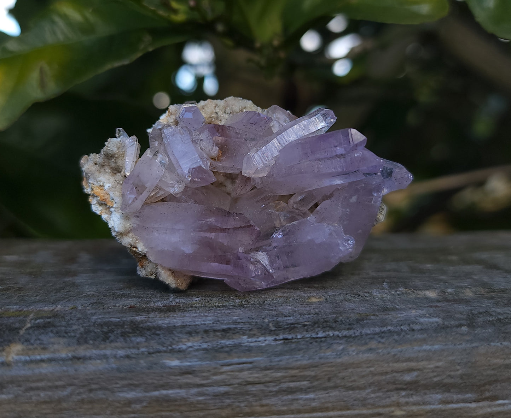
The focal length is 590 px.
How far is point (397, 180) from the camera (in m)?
0.11
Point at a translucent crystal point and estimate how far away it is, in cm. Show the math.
Location: (320, 163)
Endpoints: (253, 180), (370, 151)
Span in pixels = sqrt((370 - 253)**2 + (180 - 151)**2) = 121 px
Actual span ~ 2.2 cm
Depth = focal length * actual span / span in pixels = 590 * 2.2 / 121 = 10.7 cm
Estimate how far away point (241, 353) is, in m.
0.09
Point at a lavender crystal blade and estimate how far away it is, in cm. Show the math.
Location: (284, 138)
Endpoints: (243, 170), (330, 111)
Span in pixels = sqrt((330 - 243)**2 + (170 - 111)**2) = 105 px
Actual span ~ 2.0 cm
Depth = focal length * actual span / span in pixels = 590 * 2.0 / 105 = 11.2 cm
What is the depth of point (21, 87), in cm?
12.5
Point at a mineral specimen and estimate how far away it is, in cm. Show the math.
Location: (243, 195)
Endpoints: (92, 197), (408, 182)
Span in pixels = sqrt((408 - 92)**2 + (197 - 182)**2) = 316 px
Actual span ~ 5.9 cm
Depth = focal length * actual span / span in pixels = 590 * 5.9 / 316 = 11.0 cm
